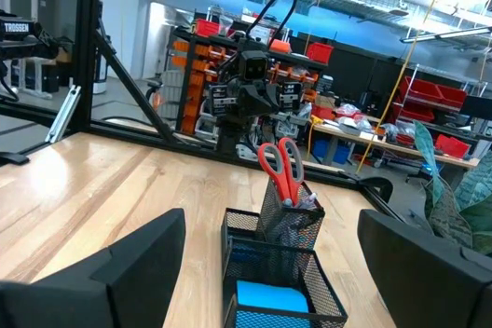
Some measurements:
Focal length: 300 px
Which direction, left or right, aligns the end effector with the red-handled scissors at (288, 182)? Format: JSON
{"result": "right"}
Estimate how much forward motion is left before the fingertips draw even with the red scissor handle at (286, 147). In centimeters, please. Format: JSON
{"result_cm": 31.3}
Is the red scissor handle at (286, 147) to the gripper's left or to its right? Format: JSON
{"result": "right"}
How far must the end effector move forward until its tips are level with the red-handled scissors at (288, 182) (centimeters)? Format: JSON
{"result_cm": 26.8}
